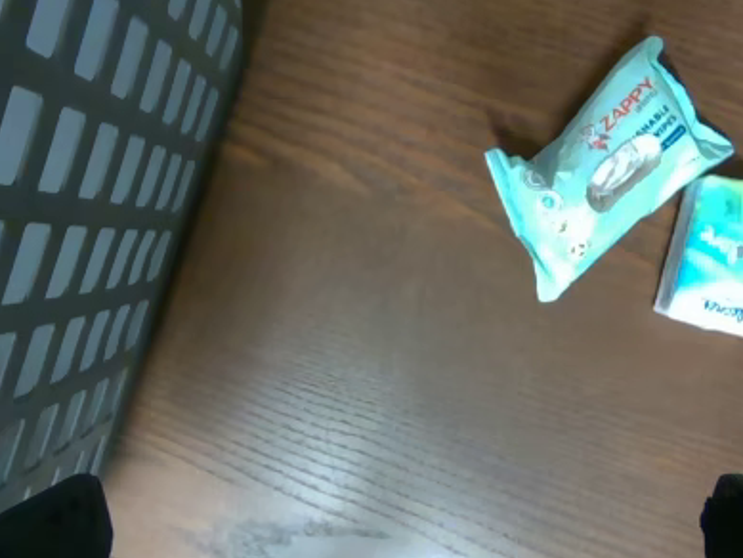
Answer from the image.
forward gap from the jaw tips along the tool axis to the teal wipes pack near <635, 148> ... 0.23 m.
side shift to align with the teal wipes pack near <635, 148> ... 0.11 m to the right.
